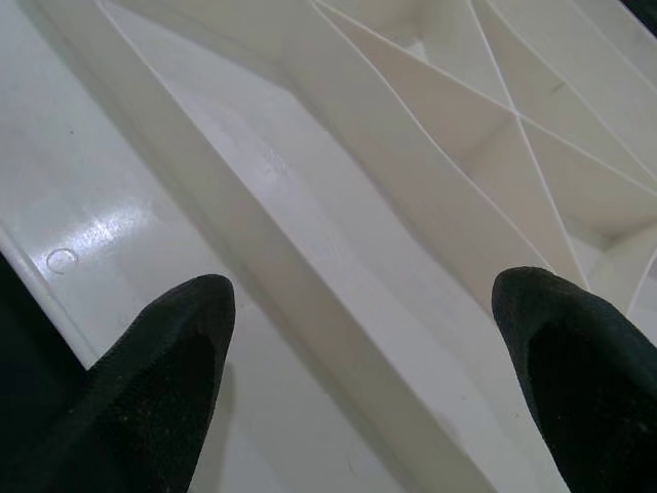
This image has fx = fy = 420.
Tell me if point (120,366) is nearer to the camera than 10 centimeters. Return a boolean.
True
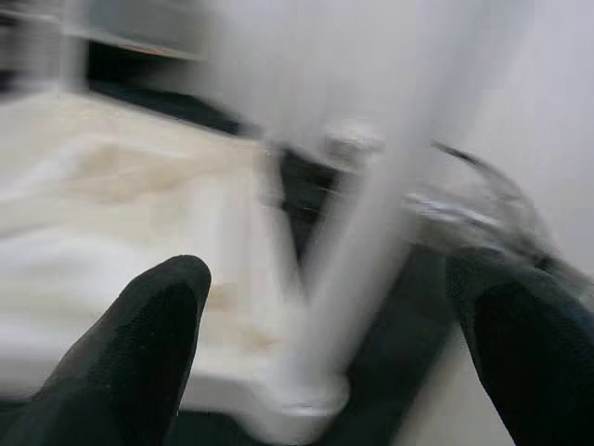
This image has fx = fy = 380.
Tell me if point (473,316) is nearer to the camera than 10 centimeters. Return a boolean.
True
